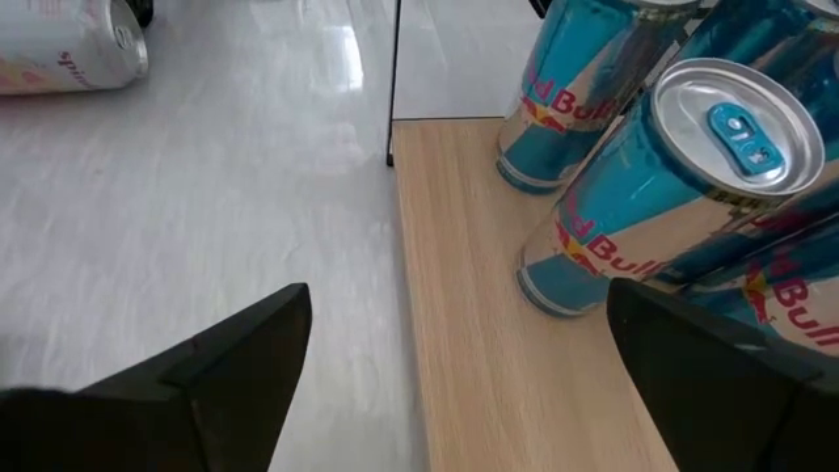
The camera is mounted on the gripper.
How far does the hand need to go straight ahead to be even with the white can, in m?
0.20 m
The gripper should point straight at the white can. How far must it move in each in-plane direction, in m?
0.24 m to the left and 0.08 m up
